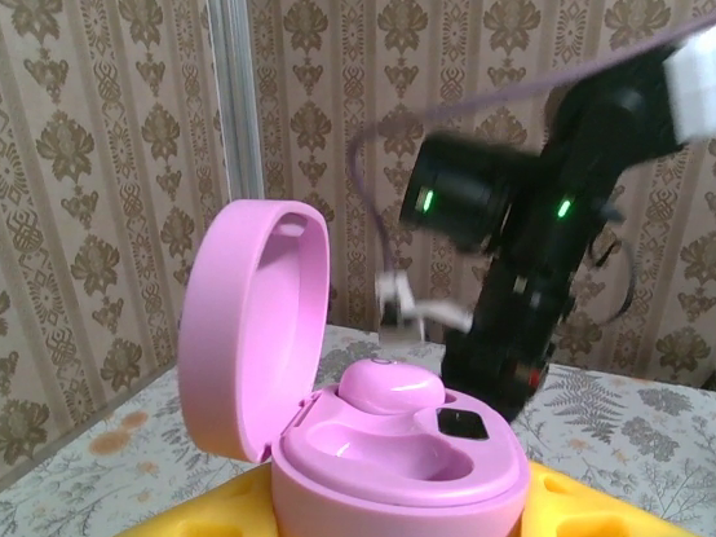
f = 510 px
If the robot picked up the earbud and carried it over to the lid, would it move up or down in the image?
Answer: up
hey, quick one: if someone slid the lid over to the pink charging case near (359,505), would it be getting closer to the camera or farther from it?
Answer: closer
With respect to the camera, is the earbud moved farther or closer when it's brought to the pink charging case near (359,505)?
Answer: closer
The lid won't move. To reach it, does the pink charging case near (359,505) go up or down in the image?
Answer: up
